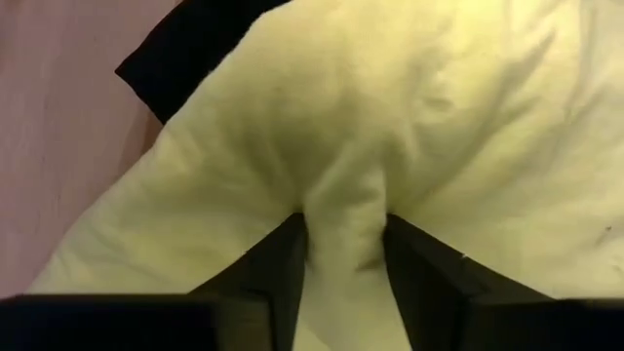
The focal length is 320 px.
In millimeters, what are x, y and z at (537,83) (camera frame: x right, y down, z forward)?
(75, -32, 105)

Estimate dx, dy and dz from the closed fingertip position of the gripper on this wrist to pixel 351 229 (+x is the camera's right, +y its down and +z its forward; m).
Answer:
(0.002, -0.002, -0.007)

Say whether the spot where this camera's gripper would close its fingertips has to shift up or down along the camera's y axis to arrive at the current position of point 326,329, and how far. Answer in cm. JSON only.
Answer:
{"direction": "down", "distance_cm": 3.7}

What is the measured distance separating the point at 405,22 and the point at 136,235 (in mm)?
114

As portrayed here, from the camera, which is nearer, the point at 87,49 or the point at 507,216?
the point at 507,216

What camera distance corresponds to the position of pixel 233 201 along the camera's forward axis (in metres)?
0.108

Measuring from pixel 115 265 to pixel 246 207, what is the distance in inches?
2.18

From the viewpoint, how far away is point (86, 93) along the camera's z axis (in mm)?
152

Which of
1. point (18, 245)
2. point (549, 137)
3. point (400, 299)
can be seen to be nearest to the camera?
point (400, 299)

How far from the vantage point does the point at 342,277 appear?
0.107 m

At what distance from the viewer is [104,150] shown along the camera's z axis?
6.28 inches

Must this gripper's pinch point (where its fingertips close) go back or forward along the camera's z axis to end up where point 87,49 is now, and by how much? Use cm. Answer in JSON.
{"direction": "forward", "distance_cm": 3.8}

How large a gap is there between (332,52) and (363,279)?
7.4 centimetres

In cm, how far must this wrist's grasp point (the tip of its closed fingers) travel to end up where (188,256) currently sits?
5.6

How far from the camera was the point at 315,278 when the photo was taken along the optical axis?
10.9cm

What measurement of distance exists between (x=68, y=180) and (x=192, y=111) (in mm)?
113

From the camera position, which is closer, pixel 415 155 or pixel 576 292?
pixel 415 155

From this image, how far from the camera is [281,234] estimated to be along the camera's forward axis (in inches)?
3.37

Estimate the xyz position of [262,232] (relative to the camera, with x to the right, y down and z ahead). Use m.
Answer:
(-0.018, 0.019, 0.111)

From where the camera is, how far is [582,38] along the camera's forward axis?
0.348 ft

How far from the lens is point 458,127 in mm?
100

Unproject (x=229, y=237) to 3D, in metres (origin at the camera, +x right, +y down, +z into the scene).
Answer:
(-0.030, 0.021, 0.112)

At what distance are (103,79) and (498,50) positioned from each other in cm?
16.9

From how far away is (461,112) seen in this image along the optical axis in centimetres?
9.9

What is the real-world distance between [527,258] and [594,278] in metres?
0.032

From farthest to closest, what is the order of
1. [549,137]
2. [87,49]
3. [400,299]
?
[87,49] → [549,137] → [400,299]

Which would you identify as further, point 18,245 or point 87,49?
point 18,245
